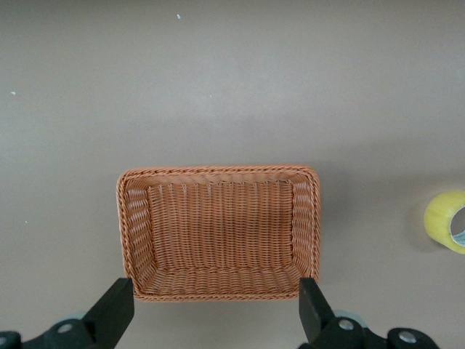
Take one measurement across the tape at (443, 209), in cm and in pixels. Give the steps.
Physical size ≈ 9.8 cm
Edge pixels: (444, 192), (444, 245)
Apparent size = 245 − 192 = 53 px
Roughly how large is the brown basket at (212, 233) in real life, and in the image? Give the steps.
Physical size ≈ 33.9 cm
Edge pixels: (121, 234), (319, 231)
Apparent size = √((319 − 121)² + (234 − 231)²) = 198 px
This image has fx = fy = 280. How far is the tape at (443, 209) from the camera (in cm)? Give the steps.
Depth = focal length × physical size ÷ apparent size = 280 × 9.8 ÷ 53 = 51.8 cm
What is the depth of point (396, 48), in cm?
49.5
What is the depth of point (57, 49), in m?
0.498
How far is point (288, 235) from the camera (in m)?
0.540
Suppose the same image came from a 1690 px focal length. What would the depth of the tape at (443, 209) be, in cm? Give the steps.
Depth = focal length × physical size ÷ apparent size = 1690 × 9.8 ÷ 53 = 312.5 cm
